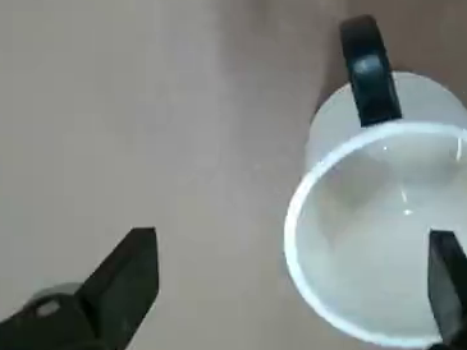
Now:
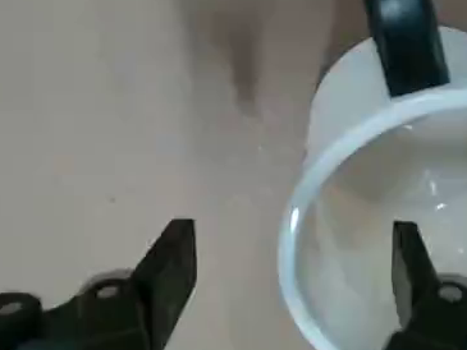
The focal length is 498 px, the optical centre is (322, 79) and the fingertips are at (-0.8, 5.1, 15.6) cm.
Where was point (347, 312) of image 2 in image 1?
[339, 288]
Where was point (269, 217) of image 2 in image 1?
[273, 213]
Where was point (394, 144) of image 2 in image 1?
[374, 161]
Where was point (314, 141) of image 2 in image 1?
[309, 156]
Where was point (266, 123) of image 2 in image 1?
[276, 140]
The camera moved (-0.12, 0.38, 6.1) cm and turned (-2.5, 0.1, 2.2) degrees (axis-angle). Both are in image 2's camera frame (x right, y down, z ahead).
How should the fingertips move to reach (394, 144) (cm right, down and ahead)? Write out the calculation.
In image 1: (374, 161)
Lens distortion: small
Without the rotation = (374, 161) rotated by (2.5, -0.1, -2.2) degrees = (375, 137)
Shift in x = 375 - 394 = -19 px
Pixels from centre = 375 - 322 = 53 px
Depth = (focal length * move right - pixels from centre * move ahead) / shift = (498 * (-0.12) - 53 * 6.1) / (-19) = (-59.76 - 323.3) / (-19) = -383.06 / (-19) = 20.2 cm
Right of the camera = (x - centre x) * depth / focal length = (394 - 322) * 20.2 / 498 = 2.9 cm
Down from the camera = (y - centre y) * depth / focal length = (144 - 79) * 20.2 / 498 = 2.6 cm
From the fingertips = (right, down, depth) - fingertips = (2.9, 2.6, 20.2) - (-0.8, 5.1, 15.6) = (3.7, -2.5, 4.6) cm
Between the fingers? no
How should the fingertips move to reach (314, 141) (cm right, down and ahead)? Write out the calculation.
In image 1: (309, 156)
Lens distortion: small, but the parallax is too slight for a reliable depth
Depth by eye ≈ 14.1 cm
Right of the camera = (x - centre x) * depth / focal length = (314 - 322) * 14.1 / 498 = -0.2 cm
Down from the camera = (y - centre y) * depth / focal length = (141 - 79) * 14.1 / 498 = 1.8 cm
From the fingertips = (right, down, depth) - fingertips = (-0.2, 1.8, 14.1) - (-0.8, 5.1, 15.6) = (0.6, -3.3, -1.5) cm
Between the fingers? no
